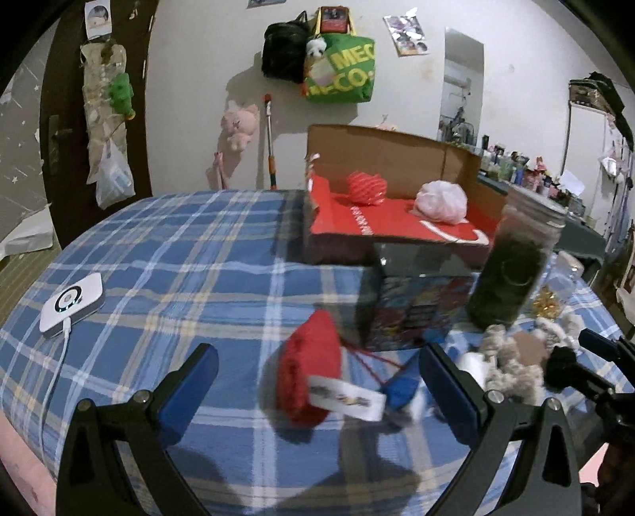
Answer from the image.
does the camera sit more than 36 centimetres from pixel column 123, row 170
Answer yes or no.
Yes

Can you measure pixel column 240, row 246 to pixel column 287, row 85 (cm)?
Approximately 118.6 centimetres

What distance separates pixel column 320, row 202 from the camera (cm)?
Approximately 33.4 centimetres

